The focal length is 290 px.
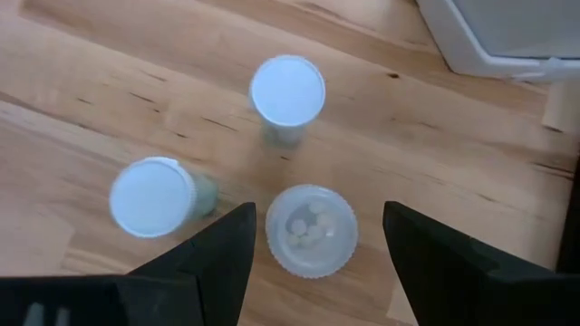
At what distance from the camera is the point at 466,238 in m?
0.07

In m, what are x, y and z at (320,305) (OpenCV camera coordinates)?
(0.013, 0.077, 0.157)

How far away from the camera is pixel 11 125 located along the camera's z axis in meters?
0.15

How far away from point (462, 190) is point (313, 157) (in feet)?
0.30

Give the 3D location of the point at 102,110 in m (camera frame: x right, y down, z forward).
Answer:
(-0.106, -0.029, 0.159)

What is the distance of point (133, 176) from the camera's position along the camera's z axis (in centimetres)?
9.3

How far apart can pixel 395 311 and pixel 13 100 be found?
0.777 feet

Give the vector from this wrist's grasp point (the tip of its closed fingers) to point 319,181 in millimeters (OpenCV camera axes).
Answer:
(2, -8, 55)

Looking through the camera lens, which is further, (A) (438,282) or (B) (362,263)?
(B) (362,263)

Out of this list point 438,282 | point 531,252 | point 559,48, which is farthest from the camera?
point 531,252

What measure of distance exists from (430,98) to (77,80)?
0.20 metres

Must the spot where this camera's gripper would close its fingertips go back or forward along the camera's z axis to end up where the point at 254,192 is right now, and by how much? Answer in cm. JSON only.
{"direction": "forward", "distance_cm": 5.2}

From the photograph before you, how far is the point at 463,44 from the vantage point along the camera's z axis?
6.30 inches

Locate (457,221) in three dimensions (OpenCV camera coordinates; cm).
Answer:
(9.3, 3.4, 16.9)

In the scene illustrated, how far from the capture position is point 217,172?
160 mm

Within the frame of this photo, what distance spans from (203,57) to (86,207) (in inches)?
4.04

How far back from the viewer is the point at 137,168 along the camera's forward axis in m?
0.09

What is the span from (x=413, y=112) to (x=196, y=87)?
0.417ft

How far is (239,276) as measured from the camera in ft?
0.28

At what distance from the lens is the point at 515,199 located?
17.3 centimetres

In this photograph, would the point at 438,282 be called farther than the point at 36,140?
No

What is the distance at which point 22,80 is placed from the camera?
6.18 inches

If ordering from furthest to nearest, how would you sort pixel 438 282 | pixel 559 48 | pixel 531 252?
1. pixel 531 252
2. pixel 559 48
3. pixel 438 282

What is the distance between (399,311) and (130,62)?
0.671 ft

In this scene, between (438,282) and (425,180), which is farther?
(425,180)

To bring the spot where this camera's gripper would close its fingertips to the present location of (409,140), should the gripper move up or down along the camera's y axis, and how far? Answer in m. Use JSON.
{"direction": "up", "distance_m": 0.032}

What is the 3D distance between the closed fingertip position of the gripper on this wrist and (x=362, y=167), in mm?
66
